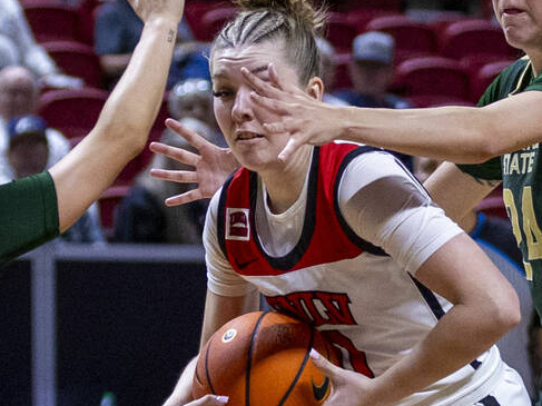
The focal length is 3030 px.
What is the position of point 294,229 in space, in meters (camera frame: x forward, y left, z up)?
(6.34, -0.05, -0.06)

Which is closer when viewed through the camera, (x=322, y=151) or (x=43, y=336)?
(x=322, y=151)

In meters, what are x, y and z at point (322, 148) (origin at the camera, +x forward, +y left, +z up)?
(6.35, -0.11, 0.11)

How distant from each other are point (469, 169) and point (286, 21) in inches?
41.8

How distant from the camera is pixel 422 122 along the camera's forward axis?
582 centimetres

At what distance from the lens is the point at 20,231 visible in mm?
5905

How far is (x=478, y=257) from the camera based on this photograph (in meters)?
5.92

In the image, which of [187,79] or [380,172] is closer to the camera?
[380,172]

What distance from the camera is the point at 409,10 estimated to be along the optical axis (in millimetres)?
25155

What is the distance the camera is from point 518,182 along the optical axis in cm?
705

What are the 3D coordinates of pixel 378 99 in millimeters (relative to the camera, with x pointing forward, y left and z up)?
(16932, -599, 575)

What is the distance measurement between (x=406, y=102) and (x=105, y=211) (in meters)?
2.97

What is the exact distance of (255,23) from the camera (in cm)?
651

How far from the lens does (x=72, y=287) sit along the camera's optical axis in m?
12.9

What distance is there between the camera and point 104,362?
12913 millimetres

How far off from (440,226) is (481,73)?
47.4ft

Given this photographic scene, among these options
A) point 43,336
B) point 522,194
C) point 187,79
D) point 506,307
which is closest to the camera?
point 506,307

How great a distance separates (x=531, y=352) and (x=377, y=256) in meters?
4.74

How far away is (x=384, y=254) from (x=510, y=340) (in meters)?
3.76

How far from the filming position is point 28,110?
15.5 m

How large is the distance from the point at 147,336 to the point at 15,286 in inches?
26.0

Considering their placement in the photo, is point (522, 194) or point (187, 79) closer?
point (522, 194)

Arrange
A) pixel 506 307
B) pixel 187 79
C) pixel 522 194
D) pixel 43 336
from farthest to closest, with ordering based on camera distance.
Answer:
pixel 187 79 → pixel 43 336 → pixel 522 194 → pixel 506 307
